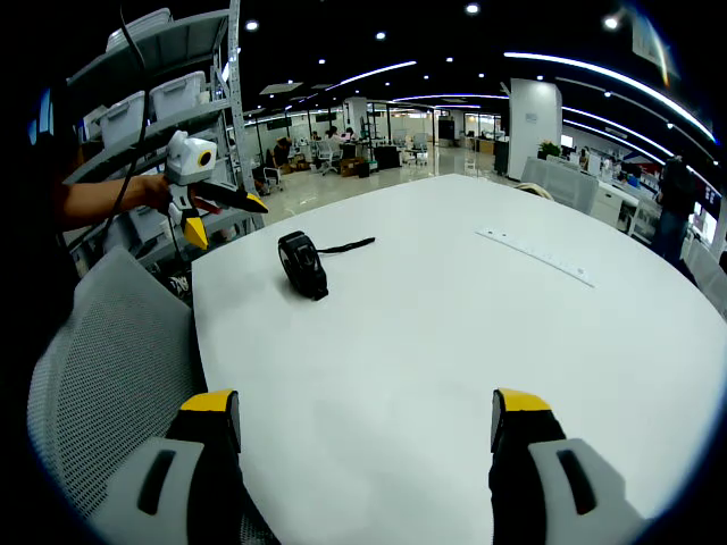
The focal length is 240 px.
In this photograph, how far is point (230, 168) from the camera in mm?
1046

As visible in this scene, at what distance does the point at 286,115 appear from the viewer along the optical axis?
5011 millimetres

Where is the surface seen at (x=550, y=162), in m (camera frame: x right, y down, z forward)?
(0.903, -0.584, 0.821)

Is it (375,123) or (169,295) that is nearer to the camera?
(169,295)

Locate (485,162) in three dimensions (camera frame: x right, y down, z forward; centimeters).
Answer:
(279.8, -280.3, 470.8)

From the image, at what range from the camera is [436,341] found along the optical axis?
0.267m

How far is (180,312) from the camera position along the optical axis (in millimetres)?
326

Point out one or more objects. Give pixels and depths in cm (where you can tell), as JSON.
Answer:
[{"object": "grey mesh chair", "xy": [114, 375]}, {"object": "tape measure", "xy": [302, 263], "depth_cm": 32.9}]

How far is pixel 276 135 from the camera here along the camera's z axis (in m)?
5.106

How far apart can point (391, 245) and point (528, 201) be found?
0.630 m

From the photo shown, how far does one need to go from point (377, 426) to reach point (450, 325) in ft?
0.504

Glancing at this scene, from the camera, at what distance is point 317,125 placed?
5368mm

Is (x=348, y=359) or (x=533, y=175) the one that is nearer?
(x=348, y=359)

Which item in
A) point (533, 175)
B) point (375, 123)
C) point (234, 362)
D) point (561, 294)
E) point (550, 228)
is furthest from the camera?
point (375, 123)

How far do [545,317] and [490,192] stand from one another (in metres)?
0.666

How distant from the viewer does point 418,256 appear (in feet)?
1.395

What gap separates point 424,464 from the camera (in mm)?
154

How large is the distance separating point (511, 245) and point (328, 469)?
0.494 metres
